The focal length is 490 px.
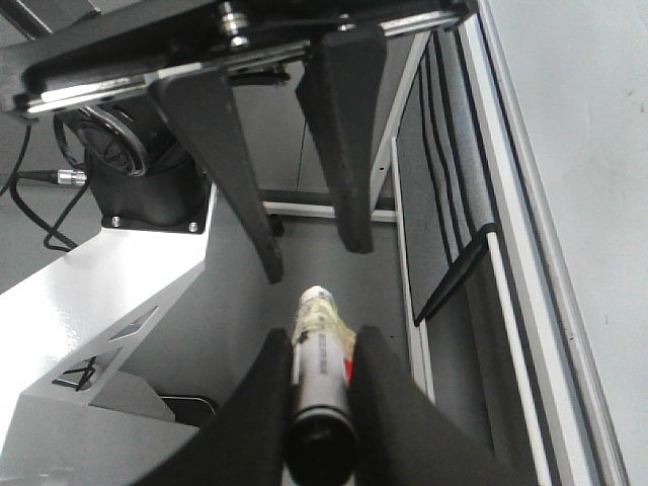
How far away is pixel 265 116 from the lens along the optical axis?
3.246ft

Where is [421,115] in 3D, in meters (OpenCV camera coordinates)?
(0.151, -0.187, 0.797)

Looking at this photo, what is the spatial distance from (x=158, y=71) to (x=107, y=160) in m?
0.249

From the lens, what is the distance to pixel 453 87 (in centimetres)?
65.9

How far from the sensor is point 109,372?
0.534 m

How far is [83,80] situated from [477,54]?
54.4 centimetres

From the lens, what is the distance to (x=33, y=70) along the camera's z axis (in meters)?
0.131

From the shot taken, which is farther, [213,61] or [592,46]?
[592,46]

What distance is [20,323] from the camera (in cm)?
45.1

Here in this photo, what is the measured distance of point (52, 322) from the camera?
453mm

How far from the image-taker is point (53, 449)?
1.631 ft

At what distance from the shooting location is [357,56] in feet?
0.514

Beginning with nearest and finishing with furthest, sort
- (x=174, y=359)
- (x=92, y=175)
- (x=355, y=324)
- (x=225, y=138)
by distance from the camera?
(x=225, y=138) < (x=92, y=175) < (x=174, y=359) < (x=355, y=324)

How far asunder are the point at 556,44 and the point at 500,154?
0.121m

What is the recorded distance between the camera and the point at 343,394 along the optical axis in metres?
0.100

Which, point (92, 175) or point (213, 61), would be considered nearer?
point (213, 61)

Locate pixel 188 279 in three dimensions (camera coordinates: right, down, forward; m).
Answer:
(-0.132, 0.045, 0.471)

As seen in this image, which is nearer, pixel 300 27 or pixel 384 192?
pixel 300 27

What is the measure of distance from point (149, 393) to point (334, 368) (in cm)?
90.1

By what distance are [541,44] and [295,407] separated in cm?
45.7

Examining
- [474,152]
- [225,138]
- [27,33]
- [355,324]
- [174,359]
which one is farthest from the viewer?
[355,324]

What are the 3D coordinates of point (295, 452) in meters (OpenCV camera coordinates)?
(-0.006, 0.038, 0.086)

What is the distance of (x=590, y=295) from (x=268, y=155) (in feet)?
2.753
